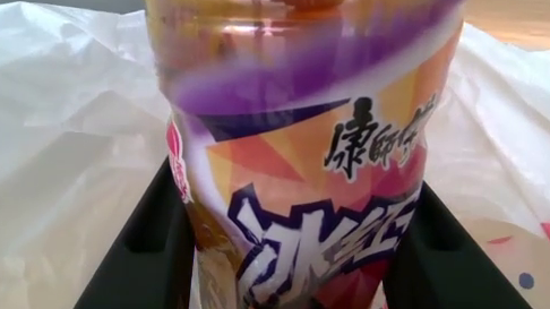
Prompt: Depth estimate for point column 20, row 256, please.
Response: 5.0 in.

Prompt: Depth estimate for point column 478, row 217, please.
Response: 6.8 in.

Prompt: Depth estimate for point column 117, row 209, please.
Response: 5.7 in.

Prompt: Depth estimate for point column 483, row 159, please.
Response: 6.3 in.

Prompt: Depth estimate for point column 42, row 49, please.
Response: 3.2 in.

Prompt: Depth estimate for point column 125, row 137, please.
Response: 4.6 in.

